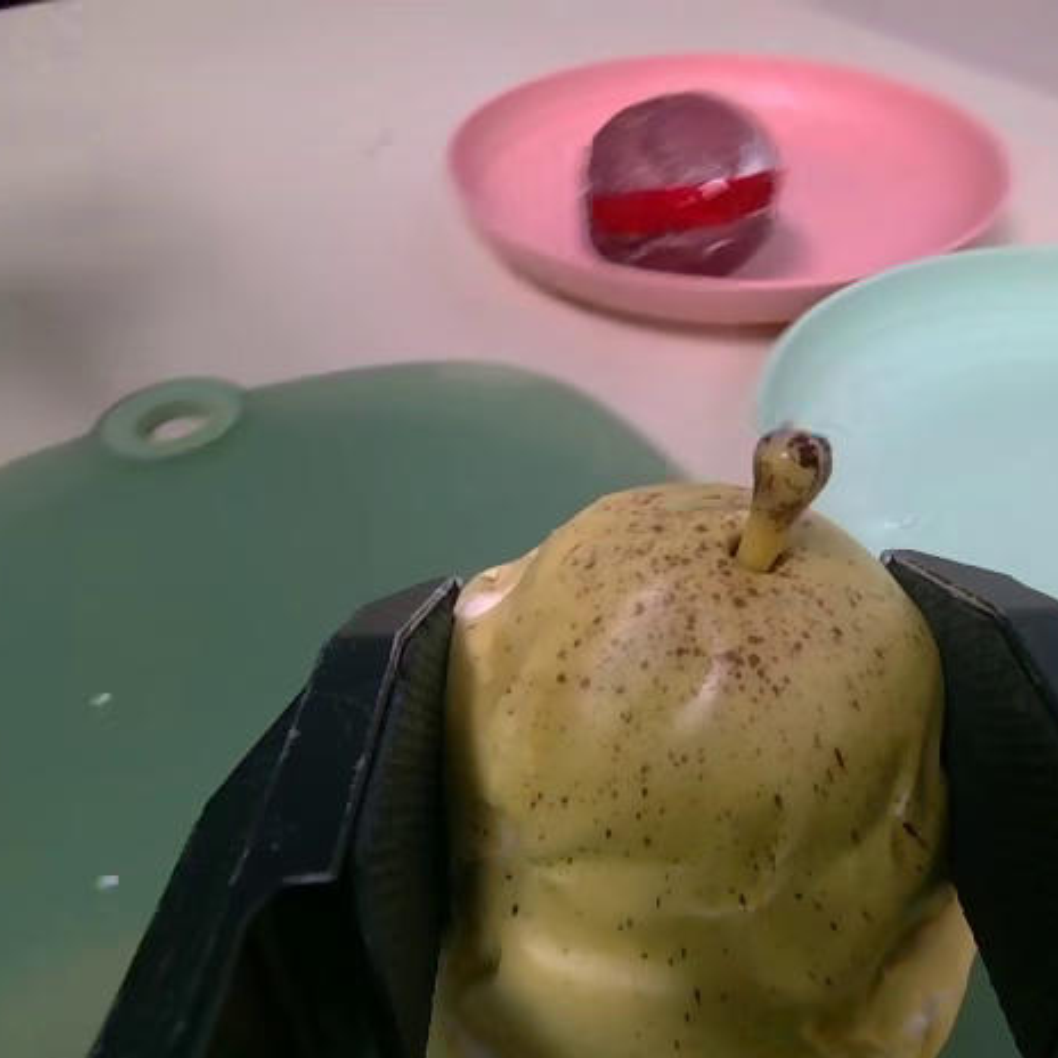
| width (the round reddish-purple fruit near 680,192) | 58 mm |
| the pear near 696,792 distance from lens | 69 mm |
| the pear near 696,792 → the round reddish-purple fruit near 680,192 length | 229 mm |
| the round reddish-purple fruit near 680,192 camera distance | 262 mm |
